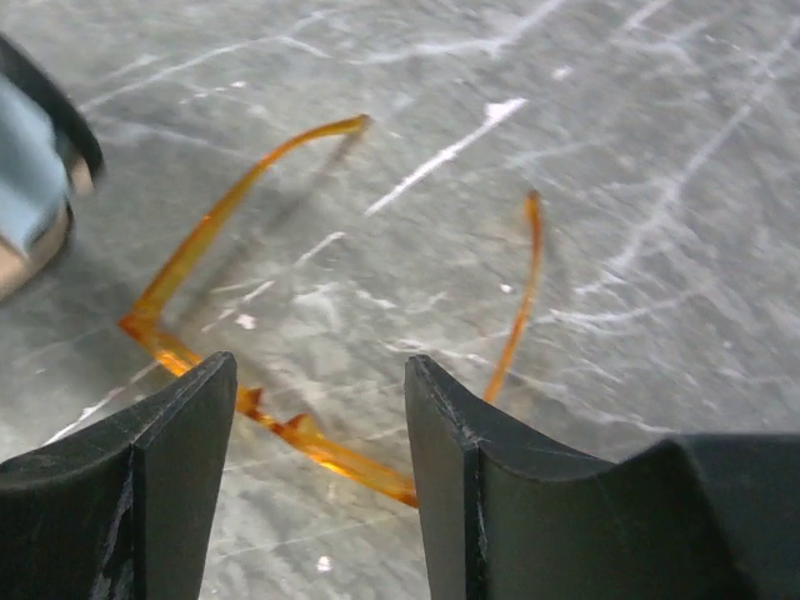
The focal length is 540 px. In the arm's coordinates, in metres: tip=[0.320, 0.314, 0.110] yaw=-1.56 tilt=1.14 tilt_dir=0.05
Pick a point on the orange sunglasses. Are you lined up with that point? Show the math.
Orange sunglasses: pixel (189, 256)
Going straight down, the gripper lands at: (351, 396)
Error right in the picture ≈ -0.078 m
Error up in the picture ≈ 0.068 m
Picture right, in the arm's axes = (cos(yaw), sin(yaw)) = (cos(-1.56), sin(-1.56)) = (0.011, -1.000)
Picture up, in the arm's axes = (-sin(yaw), cos(yaw)) = (1.000, 0.011)
Move = error right × picture right + error up × picture up = -0.078 × (0.011, -1.000) + 0.068 × (1.000, 0.011) = (0.067, 0.079) m
Goal = tip + move = (0.320, 0.314) + (0.067, 0.079) = (0.387, 0.393) m
Length of the move = √(0.067² + 0.079²) = 0.104 m
Lined up (within 0.02 m)? 0.104 ≥ 0.02, so no
